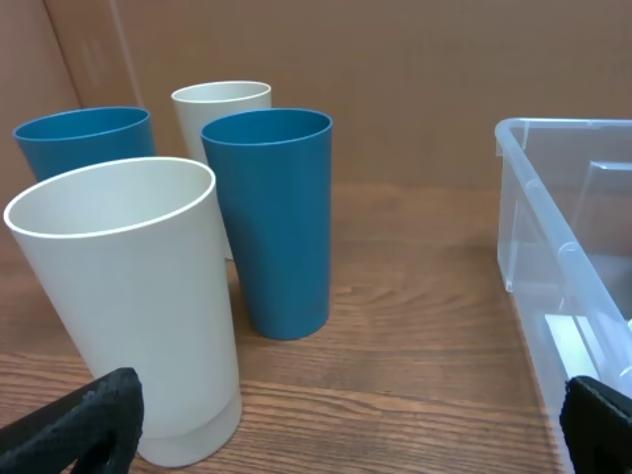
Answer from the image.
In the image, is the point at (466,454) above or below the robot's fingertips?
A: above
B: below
B
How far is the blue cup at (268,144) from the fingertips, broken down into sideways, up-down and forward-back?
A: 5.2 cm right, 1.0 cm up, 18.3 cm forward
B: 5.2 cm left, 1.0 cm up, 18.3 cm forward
B
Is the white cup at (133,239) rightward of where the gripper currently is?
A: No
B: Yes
A
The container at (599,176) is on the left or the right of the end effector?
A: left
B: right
B
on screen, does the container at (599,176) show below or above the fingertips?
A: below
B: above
B
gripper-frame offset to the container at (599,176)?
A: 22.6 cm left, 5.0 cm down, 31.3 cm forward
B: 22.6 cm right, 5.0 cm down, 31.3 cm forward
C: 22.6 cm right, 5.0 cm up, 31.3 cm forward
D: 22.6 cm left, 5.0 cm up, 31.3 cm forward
B
